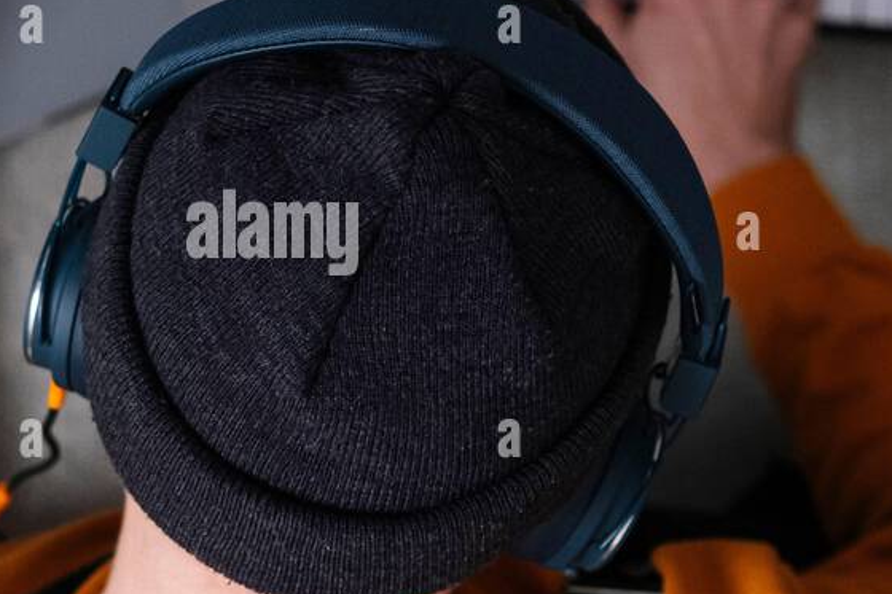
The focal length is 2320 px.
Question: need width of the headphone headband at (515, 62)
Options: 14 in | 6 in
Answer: 6 in

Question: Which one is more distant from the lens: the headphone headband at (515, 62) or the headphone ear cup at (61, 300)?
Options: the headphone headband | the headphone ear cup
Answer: the headphone ear cup

